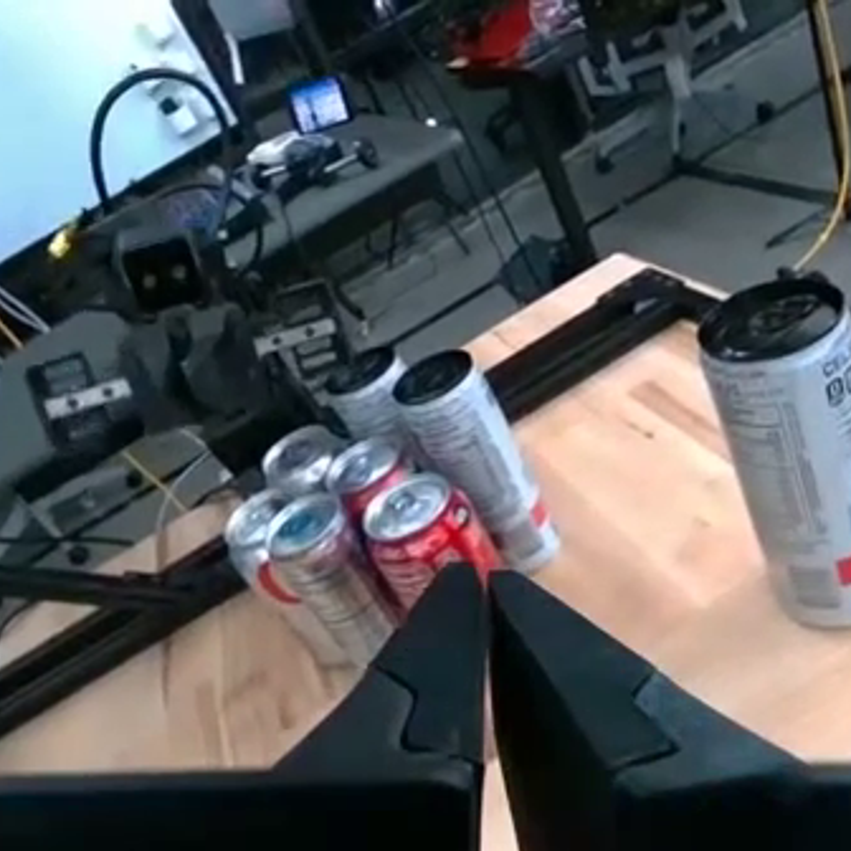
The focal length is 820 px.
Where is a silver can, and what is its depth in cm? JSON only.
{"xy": [297, 457], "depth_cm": 57.7}
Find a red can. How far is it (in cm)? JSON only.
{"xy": [371, 467], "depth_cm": 52.4}
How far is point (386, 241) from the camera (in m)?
3.73
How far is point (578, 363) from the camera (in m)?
0.73
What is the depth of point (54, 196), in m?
2.88
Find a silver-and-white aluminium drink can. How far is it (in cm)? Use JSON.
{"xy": [781, 358], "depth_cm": 29.9}
